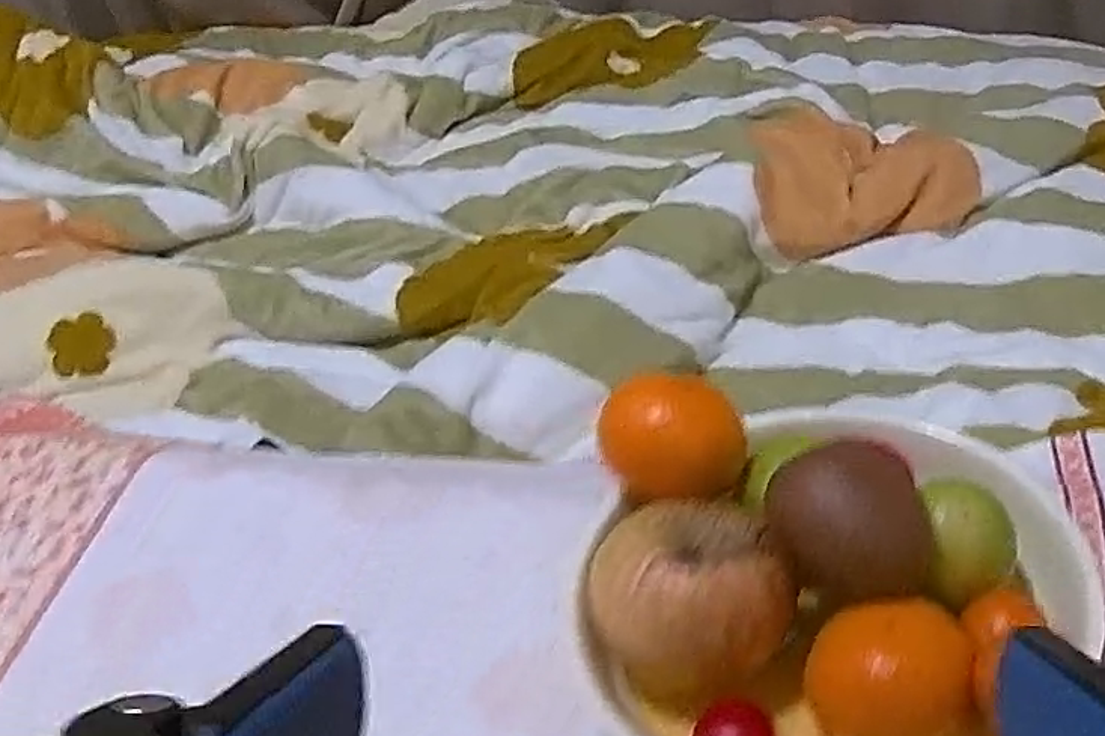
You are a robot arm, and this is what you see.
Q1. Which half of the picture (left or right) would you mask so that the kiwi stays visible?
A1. left

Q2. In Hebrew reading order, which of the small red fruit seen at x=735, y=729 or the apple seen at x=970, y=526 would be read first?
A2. the apple

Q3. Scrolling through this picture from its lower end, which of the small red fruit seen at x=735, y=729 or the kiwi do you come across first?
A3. the small red fruit

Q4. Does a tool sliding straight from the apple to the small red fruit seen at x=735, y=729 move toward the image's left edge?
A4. yes

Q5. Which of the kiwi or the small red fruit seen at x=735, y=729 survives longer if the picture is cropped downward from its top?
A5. the small red fruit

